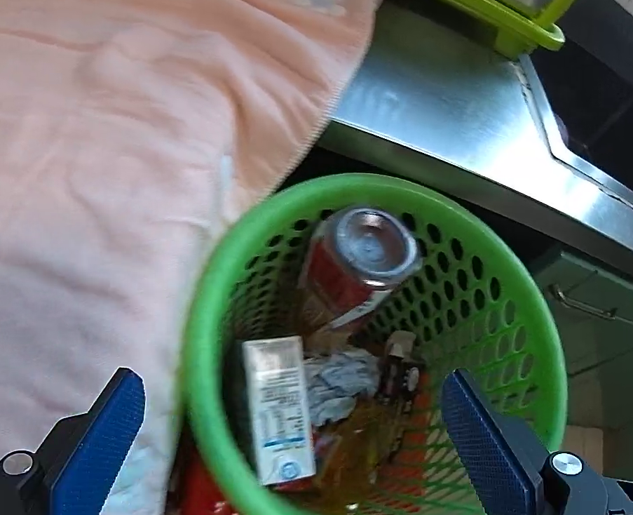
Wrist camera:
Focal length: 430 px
Along the camera's optical axis, how much farther is the spot at pixel 256,278 than the spot at pixel 85,97? (Unit: centimetres) Number only.
Answer: 9
The spot at pixel 141,175 vs the spot at pixel 239,223, which is nearer the lens?
Answer: spot at pixel 141,175
Could you work out the distance between the spot at pixel 453,461 and the spot at pixel 483,299? (Unit: centimetres) Number only.
Answer: 14
Estimate the real-world distance between the spot at pixel 256,278 and the spot at pixel 418,209. (Unit: centimetres) Number only.
Answer: 13
How far apart, point to point, are the spot at pixel 141,175 and the spot at pixel 239,223? (Unit: centimetres) Number only.
Answer: 7
If I'm looking through this camera, how far away is the spot at pixel 483,299? (Unit: centimetres) Number only.
Answer: 35
distance camera the spot at pixel 453,461
(Unit: centimetres) Number only.
Answer: 33
Can you tell how far the spot at pixel 418,209 is from the camera? (Unit: centimetres) Number only.
Answer: 32
